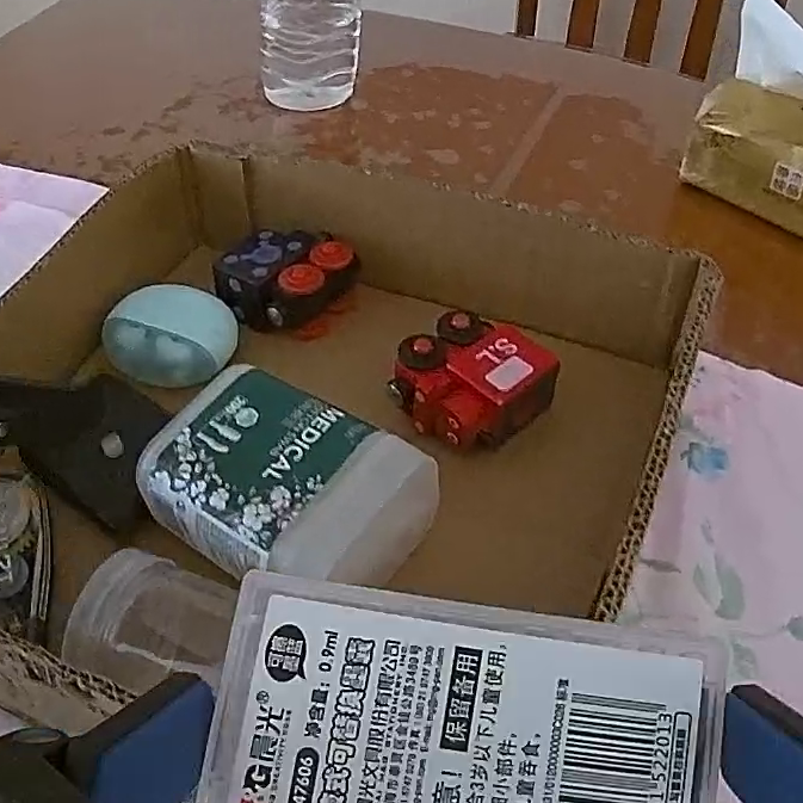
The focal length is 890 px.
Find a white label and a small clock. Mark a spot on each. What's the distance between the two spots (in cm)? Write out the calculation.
White label: at (462, 760), depth ≈ 12.8 cm
Small clock: at (2, 550), depth ≈ 28.8 cm
Offset in the image plane ≈ 16.7 cm
Depth offset = 28.8 - 12.8 = 16.0 cm
Straight-line distance = sqrt(offset in the image plane^2 + depth offset^2) = sqrt(16.7^2 + 16.0^2) = 23.1 cm
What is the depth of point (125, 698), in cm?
20.3
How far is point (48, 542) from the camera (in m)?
0.295
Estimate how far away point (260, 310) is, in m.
0.369
